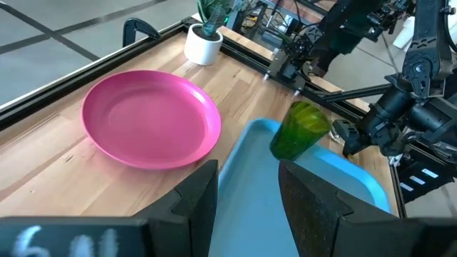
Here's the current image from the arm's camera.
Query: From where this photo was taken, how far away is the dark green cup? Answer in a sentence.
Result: I'd say 46.7 centimeters.
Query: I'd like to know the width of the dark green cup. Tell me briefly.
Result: Looks like 7.5 centimeters.
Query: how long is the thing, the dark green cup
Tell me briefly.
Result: About 13.5 centimeters.
